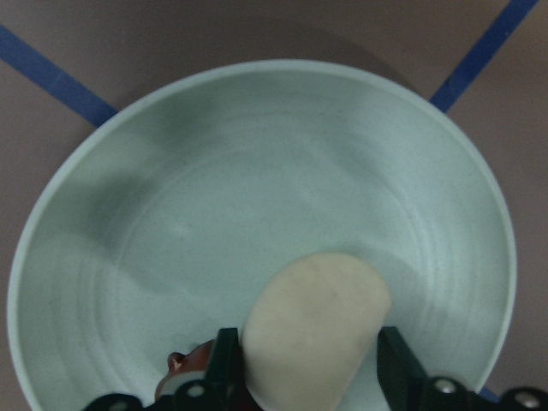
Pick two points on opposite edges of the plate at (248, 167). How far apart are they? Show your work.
Physical size: about 18.0 cm
Edge pixels: (19, 243), (508, 217)
Size in pixels = sqrt((508 - 19)^2 + (243 - 217)^2) = 490 px
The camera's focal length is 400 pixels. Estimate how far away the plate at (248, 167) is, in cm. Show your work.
Distance = focal length * physical size / size in pixels = 400 * 18.0 / 490 = 14.7 cm
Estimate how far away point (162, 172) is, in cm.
14.9
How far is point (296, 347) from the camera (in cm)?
14.2
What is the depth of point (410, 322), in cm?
19.1
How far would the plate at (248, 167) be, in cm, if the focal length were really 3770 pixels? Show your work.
Distance = focal length * physical size / size in pixels = 3770 * 18.0 / 490 = 138.5 cm
